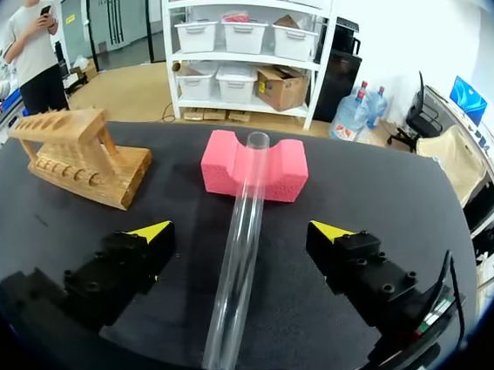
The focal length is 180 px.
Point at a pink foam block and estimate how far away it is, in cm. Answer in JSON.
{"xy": [280, 170], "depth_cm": 13.7}
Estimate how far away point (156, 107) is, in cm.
169.3
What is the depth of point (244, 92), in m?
1.35
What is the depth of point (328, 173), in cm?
18.8
